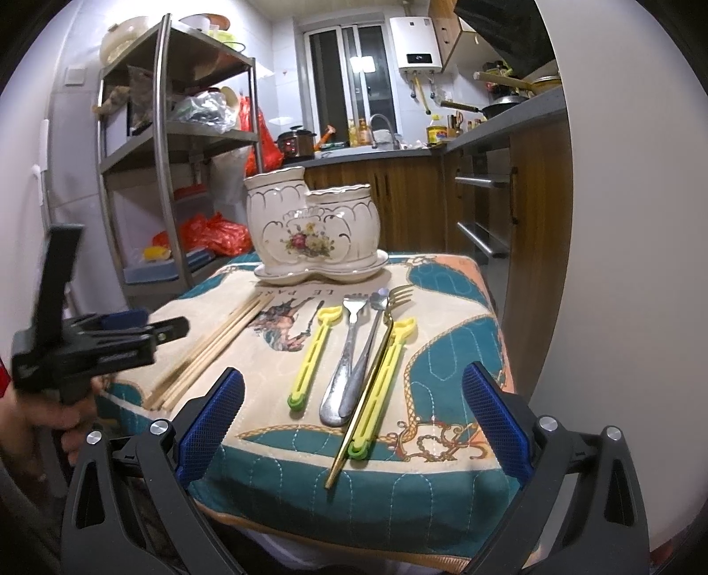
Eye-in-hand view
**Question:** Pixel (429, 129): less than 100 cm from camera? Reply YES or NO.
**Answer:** NO

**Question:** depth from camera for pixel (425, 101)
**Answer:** Depth: 178 cm.

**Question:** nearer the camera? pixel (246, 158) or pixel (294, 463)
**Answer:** Pixel (294, 463) is closer.

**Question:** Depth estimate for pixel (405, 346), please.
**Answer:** Maybe 21 cm.

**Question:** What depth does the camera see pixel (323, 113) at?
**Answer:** 207 cm.

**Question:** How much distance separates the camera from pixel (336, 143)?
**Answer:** It's roughly 213 cm from the lens.

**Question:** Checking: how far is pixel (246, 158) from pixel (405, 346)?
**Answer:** Looks like 118 cm.

